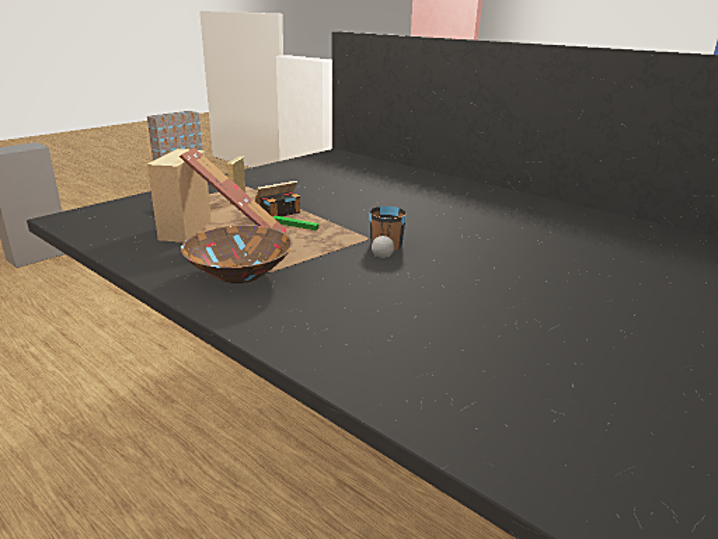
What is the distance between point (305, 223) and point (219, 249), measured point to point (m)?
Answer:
approx. 0.228 meters
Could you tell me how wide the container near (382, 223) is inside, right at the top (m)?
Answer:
approx. 0.070 meters
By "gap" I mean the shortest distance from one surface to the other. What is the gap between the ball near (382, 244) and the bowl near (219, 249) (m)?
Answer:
approx. 0.158 meters
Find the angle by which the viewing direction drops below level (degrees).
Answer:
approx. 25°
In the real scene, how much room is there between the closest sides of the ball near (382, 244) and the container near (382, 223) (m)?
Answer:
approx. 0.011 meters
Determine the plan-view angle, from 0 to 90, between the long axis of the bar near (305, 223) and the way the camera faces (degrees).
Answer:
approx. 68°
